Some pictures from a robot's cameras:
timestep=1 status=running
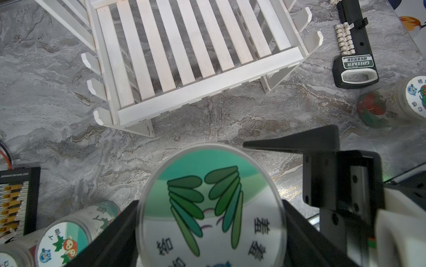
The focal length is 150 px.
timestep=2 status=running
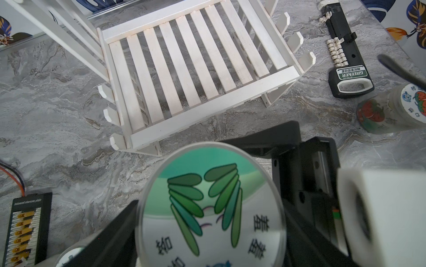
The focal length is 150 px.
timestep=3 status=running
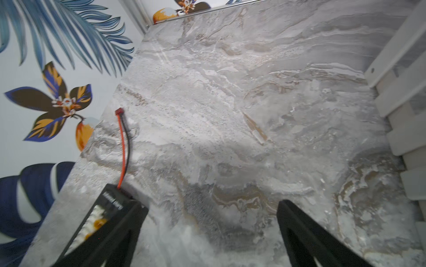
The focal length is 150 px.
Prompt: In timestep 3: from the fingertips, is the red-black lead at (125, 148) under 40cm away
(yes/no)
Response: yes

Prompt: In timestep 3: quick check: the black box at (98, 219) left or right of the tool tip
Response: Confirmed: left.

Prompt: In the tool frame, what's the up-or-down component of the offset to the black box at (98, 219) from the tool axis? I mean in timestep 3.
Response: Shift 8.0cm down to line up.

